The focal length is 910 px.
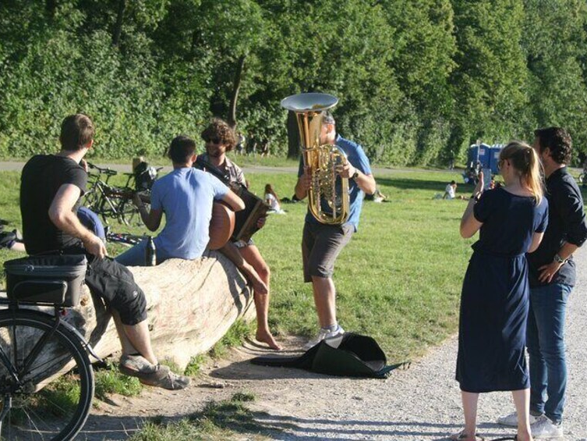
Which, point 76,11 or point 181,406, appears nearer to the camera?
point 181,406

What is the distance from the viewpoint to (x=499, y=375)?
17.8 feet

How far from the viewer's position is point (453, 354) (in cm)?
816

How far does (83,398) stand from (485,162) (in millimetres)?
44856

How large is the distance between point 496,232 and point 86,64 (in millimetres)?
25698

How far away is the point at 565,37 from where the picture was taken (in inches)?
2841

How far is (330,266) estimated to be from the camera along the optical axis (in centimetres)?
789

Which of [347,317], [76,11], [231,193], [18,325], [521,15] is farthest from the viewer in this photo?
[521,15]

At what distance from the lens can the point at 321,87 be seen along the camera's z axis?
4046 centimetres

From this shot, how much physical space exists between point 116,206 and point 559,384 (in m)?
12.2

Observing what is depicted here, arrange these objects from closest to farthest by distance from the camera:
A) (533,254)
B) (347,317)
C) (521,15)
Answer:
(533,254), (347,317), (521,15)

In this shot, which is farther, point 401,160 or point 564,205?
point 401,160

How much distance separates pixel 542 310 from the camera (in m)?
5.94

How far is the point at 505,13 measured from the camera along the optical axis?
196 feet

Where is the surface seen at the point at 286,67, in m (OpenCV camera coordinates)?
(-0.28, -6.03, 36.04)

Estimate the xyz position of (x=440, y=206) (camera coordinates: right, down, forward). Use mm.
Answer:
(4324, -414, 26912)

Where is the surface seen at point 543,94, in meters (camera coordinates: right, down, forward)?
(18.04, -9.11, 65.70)

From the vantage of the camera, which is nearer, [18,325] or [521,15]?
[18,325]

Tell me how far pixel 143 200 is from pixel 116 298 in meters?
2.43

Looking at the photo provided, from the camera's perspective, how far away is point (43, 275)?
4.99 meters

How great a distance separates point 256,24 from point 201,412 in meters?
27.0

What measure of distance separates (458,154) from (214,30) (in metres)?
29.2

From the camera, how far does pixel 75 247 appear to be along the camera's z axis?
212 inches
